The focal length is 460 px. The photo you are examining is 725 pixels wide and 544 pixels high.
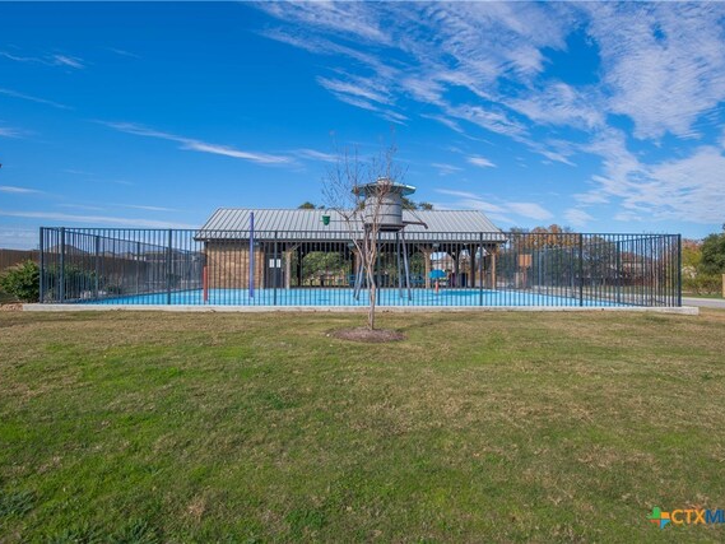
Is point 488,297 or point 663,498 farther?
point 488,297

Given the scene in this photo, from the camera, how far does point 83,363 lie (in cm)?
546

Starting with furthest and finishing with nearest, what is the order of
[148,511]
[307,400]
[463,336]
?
[463,336], [307,400], [148,511]

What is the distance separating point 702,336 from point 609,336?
1858 mm

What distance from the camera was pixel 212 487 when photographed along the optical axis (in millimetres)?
2776

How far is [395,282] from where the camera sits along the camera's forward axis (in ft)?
67.3

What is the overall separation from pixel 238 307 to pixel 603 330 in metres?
8.71

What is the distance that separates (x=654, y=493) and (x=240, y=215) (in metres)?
25.7

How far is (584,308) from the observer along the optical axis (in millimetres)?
13326

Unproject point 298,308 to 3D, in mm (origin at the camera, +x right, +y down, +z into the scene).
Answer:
(-1733, 1004, 12438)

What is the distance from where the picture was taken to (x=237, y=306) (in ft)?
41.0

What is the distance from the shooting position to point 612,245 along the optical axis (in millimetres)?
15034

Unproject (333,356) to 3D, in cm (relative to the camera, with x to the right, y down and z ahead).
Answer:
(-41, 115, 630)

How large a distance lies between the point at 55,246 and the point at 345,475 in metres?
13.1

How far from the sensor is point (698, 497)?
112 inches

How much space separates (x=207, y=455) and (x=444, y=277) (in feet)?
52.9

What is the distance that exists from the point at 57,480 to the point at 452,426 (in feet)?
9.26

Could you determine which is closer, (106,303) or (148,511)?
(148,511)

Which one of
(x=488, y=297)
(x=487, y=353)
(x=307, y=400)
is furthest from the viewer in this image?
(x=488, y=297)

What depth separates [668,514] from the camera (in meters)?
2.69

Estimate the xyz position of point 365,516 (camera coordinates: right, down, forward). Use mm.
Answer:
(12, 1347, 2538)

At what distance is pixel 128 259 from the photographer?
54.1ft

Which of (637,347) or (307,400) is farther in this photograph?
(637,347)
